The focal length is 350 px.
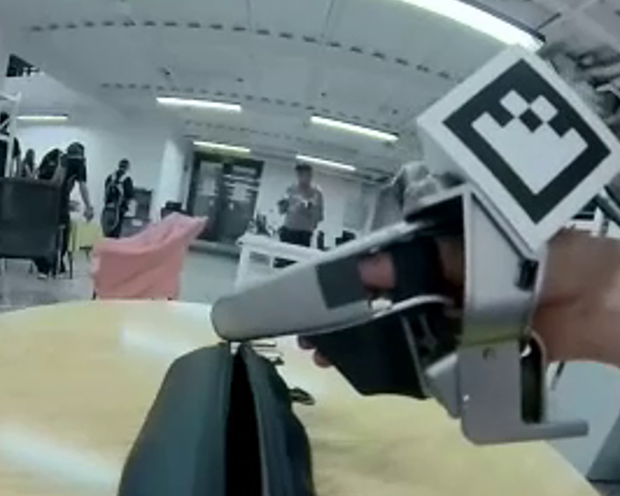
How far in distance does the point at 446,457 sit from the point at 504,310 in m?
0.183

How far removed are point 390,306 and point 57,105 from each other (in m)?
6.708

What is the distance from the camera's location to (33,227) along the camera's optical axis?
2.148 m

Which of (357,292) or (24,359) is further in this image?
(24,359)

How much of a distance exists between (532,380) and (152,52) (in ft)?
16.681

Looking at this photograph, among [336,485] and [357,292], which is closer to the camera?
[357,292]

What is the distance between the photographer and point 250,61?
4.282 metres

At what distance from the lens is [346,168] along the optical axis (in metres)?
5.773

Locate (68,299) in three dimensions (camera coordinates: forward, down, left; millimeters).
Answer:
(2601, 361, 2078)

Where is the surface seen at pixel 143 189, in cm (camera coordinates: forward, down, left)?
(513.0, -98.8, 249.2)

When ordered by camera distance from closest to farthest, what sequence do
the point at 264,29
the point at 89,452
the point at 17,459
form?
1. the point at 17,459
2. the point at 89,452
3. the point at 264,29

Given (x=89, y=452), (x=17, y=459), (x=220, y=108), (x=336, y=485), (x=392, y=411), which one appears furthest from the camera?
(x=220, y=108)

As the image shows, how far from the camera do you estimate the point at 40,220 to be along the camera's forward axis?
2.182 metres

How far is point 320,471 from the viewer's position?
192 mm

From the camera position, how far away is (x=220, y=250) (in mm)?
5410

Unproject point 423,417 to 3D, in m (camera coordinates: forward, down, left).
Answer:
(0.311, 0.155, -0.114)

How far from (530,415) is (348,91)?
5177 mm

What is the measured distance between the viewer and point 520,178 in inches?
5.32

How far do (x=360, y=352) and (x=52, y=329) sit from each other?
0.970ft

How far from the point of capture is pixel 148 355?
29.1 centimetres

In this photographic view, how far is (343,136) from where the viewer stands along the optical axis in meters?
5.632

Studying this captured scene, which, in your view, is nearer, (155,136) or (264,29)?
(264,29)

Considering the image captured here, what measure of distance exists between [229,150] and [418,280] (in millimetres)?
5516
